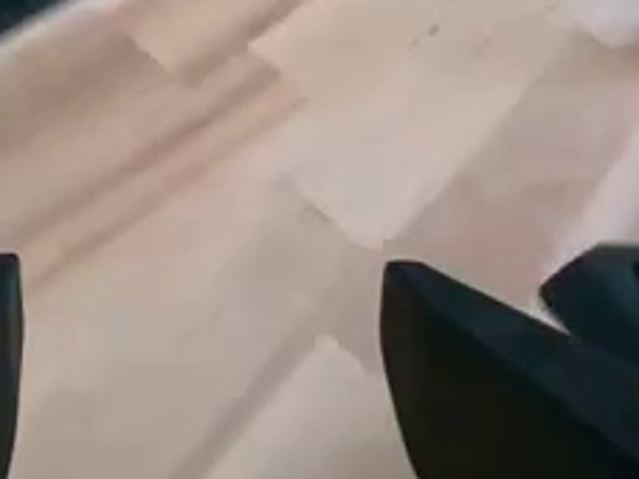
Prompt: Estimate depth: pixel x=170, y=105. Tell me briefly.
Response: Its depth is about 12.0 in.

Prompt: How far into the scene is pixel x=603, y=229, counting from the camera? Tell me briefly.
Response: Pixel x=603, y=229 sits about 14.5 in away.

Prompt: Say the depth of pixel x=603, y=193. Tell me briefly.
Response: Depth: 14.9 in.

Prompt: Estimate depth: pixel x=539, y=263. Tell me briefly.
Response: That's 13.5 in.

